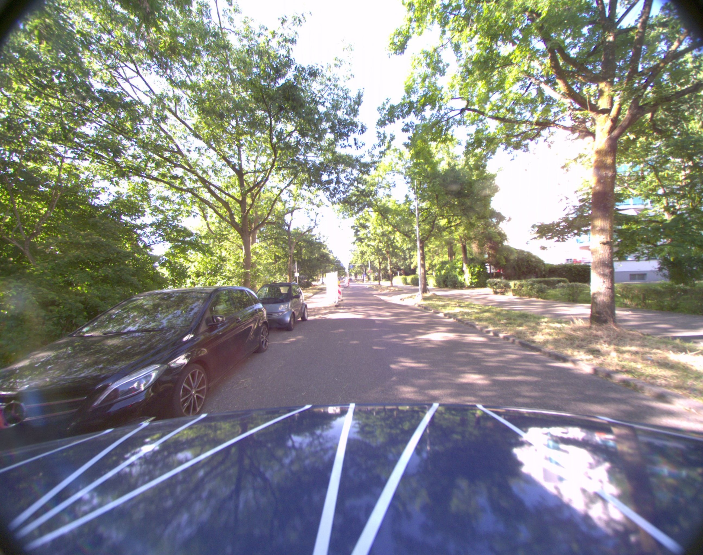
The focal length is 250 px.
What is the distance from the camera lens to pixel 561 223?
41.4 feet

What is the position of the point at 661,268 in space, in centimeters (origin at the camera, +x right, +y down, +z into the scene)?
(1220, -46, 977)

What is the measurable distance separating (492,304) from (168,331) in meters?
13.5

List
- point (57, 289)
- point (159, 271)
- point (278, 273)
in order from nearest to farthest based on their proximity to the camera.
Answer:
1. point (57, 289)
2. point (159, 271)
3. point (278, 273)

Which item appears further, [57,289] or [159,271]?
[159,271]

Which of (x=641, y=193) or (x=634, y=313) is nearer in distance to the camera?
(x=634, y=313)

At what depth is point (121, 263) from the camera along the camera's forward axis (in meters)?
5.49

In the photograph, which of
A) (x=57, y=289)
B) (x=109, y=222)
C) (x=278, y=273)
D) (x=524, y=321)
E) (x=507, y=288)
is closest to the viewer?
(x=57, y=289)

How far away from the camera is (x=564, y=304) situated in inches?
453

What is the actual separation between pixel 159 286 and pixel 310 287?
2850cm

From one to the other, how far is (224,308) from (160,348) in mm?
1351

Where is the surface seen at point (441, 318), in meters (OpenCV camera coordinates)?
(3.65, 1.57, 10.12)

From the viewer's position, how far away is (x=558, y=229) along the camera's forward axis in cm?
1336

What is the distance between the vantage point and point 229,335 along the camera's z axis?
12.8ft

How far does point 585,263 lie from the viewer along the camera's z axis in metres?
22.7

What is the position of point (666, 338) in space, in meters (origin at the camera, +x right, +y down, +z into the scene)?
(7.19, 1.34, 5.66)

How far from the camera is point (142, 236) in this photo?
8107 millimetres

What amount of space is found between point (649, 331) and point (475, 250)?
18.3 meters

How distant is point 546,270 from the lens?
2136cm

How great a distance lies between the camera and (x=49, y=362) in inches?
103

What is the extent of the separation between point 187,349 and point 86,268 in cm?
386

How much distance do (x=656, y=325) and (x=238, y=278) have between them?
49.8 feet
